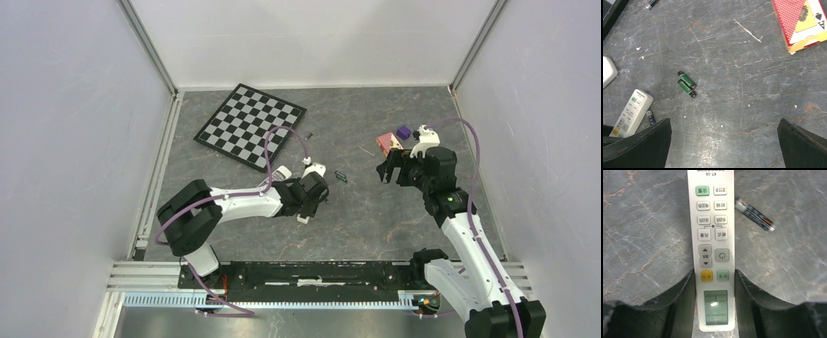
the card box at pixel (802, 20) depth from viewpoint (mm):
281
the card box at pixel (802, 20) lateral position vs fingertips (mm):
118 right
